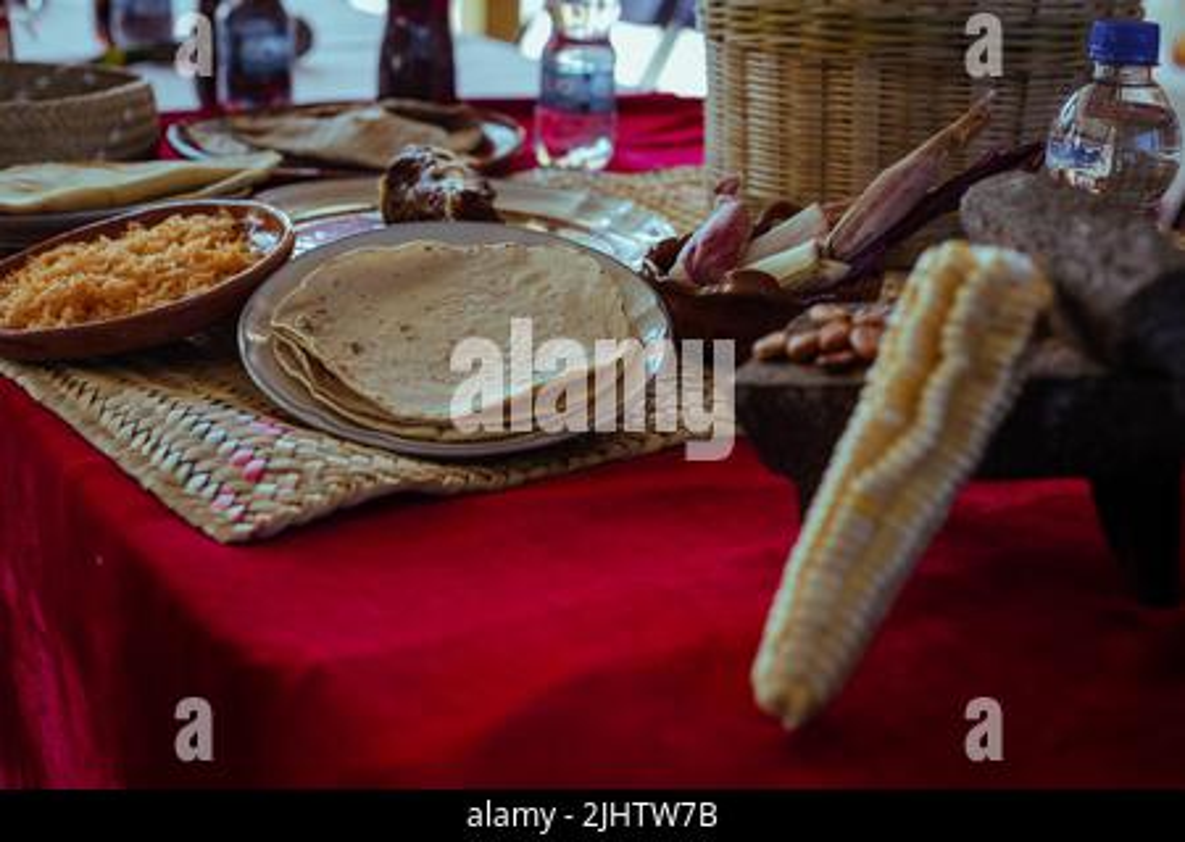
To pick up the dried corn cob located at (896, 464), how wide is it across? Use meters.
0.045
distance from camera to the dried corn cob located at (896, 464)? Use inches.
32.2
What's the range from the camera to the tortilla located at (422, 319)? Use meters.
1.100
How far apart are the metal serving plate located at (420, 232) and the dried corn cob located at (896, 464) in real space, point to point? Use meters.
0.425
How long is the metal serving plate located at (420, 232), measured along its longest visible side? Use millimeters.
209
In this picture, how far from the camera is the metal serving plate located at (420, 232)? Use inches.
46.2
